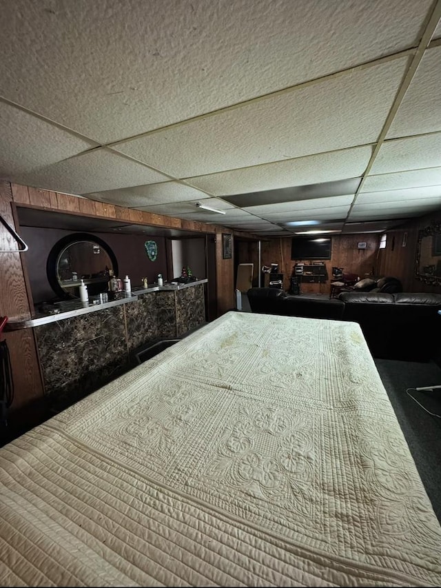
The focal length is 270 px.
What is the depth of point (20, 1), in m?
0.676
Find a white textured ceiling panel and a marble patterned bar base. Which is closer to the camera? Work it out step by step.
White textured ceiling panel: pixel (278, 126), depth ≈ 104.7 cm
Marble patterned bar base: pixel (111, 340), depth ≈ 227.6 cm
Depths: 104.7 < 227.6
Answer: white textured ceiling panel
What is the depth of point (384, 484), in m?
0.840
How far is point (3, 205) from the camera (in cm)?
148.1
